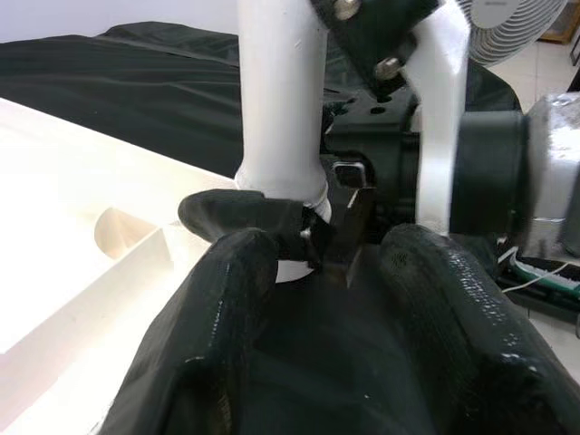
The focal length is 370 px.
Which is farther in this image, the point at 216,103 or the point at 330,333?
the point at 216,103

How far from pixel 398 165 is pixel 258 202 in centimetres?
5.4

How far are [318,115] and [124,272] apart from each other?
0.123m

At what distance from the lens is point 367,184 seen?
13.8cm

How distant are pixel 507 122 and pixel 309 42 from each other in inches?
2.96

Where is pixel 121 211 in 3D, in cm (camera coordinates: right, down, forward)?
(-10.7, -0.3, 22.8)

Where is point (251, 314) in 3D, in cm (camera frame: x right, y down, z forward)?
(-0.8, 1.9, 7.3)

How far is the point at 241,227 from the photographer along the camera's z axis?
0.143 meters

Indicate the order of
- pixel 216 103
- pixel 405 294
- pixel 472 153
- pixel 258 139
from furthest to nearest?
pixel 216 103 > pixel 258 139 > pixel 472 153 > pixel 405 294

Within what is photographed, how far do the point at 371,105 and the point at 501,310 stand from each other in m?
0.101

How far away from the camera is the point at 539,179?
0.108 meters

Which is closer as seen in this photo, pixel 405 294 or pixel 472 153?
pixel 405 294

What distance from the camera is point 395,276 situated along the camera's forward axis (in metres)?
0.088

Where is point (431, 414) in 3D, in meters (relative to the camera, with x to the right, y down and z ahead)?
(0.026, 0.038, 0.070)

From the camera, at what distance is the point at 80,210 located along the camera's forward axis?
0.804 ft

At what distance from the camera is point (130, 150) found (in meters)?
0.242

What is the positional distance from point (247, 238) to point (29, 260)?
0.650 feet

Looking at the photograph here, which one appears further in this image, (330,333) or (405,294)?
(330,333)

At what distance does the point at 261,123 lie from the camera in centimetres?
15.7

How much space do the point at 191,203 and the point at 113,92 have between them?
12.86 inches

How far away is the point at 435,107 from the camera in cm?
10.9

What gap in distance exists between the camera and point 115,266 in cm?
18.1

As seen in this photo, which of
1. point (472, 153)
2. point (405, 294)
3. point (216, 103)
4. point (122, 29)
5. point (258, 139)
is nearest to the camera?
point (405, 294)
